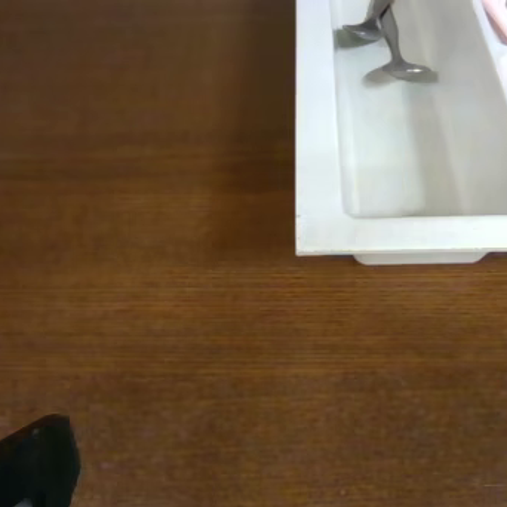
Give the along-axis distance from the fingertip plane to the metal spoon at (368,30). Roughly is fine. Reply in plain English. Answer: Roughly 27 centimeters ahead of the tips.
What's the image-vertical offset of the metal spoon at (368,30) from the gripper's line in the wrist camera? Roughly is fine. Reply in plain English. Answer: You need 7 centimeters up.
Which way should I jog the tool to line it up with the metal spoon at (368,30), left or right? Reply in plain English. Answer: Right, judging by the image.
